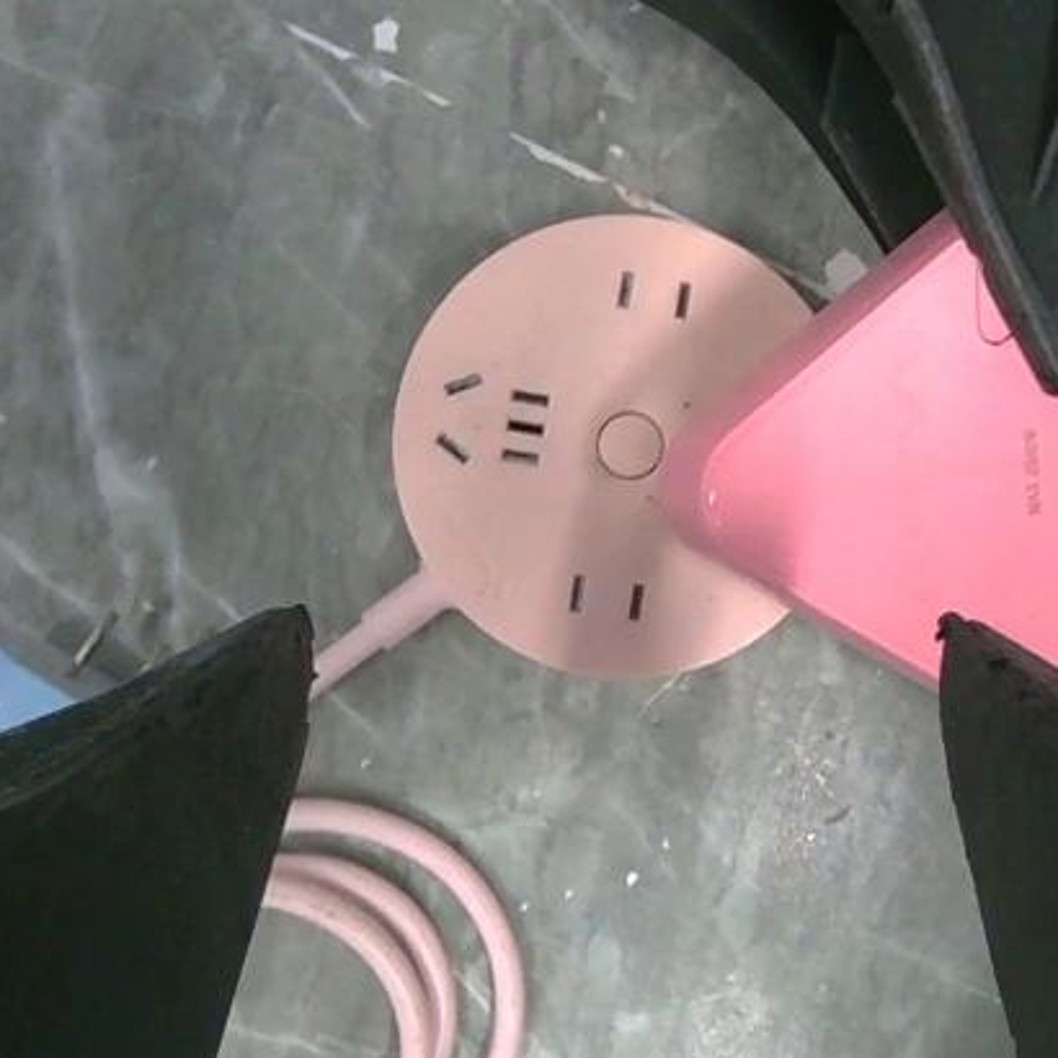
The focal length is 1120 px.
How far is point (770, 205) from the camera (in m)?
0.276
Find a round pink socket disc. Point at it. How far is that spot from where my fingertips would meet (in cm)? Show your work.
Where the fingertips would meet: at (622, 633), depth ≈ 14.9 cm
Round pink socket disc: at (620, 313), depth ≈ 24.1 cm
Forward = object depth − fingertip depth = 24.1 − 14.9 = 9.2 cm
Right of the fingertips ≈ -0.4 cm
Down from the fingertips ≈ -5.8 cm
Straight-line distance = √(forward² + right² + down²) = √(9.2² + (-0.4)² + (-5.8)²) = 10.9 cm
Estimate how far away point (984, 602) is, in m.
0.203
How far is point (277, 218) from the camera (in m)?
0.259
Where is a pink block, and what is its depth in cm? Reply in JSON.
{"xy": [909, 489], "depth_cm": 19.7}
